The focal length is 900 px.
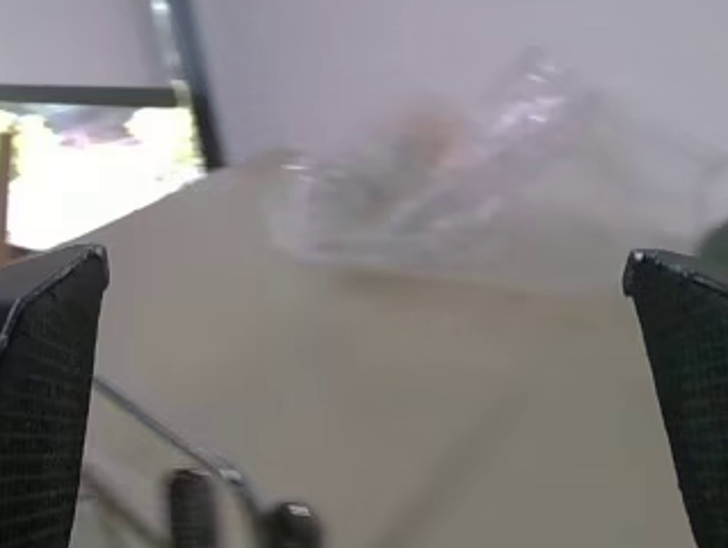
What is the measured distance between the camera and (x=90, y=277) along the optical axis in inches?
3.65

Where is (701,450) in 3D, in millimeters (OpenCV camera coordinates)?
(31, 17, 91)

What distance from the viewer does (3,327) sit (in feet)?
0.231

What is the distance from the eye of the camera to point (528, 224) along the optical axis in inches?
21.88

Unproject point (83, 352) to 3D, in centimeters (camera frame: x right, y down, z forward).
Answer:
(-2.8, 0.8, 8.8)

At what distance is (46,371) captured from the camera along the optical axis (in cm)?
7.7

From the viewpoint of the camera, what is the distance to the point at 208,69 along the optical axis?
1006 mm

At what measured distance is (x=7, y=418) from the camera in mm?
67

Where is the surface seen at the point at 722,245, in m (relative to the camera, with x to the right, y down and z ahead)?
(0.197, -0.017, 0.532)

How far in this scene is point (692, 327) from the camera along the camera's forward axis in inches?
3.66

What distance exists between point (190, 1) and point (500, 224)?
0.567 meters

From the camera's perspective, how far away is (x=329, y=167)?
2.179ft

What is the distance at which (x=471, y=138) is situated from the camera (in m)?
0.582
